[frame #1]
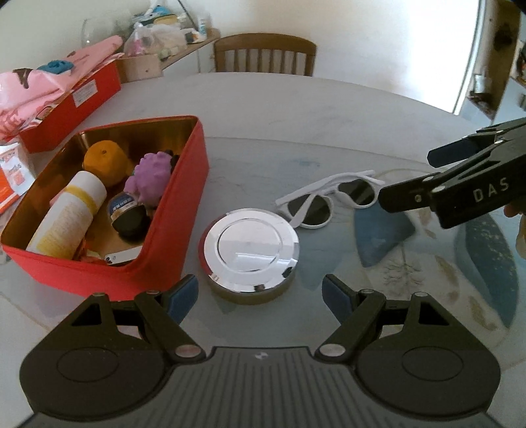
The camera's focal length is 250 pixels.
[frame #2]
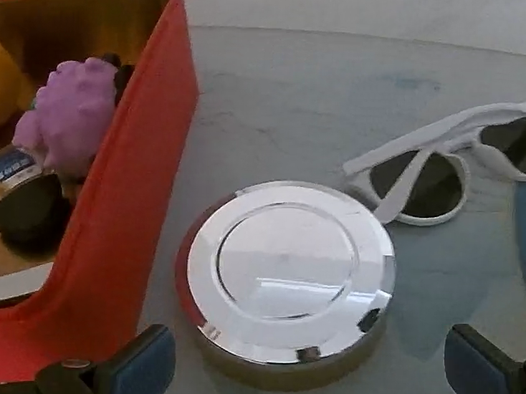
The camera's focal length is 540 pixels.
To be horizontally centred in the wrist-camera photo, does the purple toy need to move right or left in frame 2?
Right.
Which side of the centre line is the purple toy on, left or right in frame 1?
Left.
